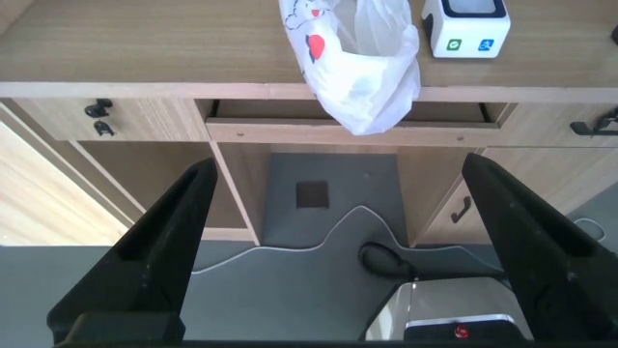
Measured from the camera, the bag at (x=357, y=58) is 320 mm away.
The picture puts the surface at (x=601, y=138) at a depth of 533 mm.
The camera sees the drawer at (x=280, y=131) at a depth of 544 mm.
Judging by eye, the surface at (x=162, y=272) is 84 mm from the camera.
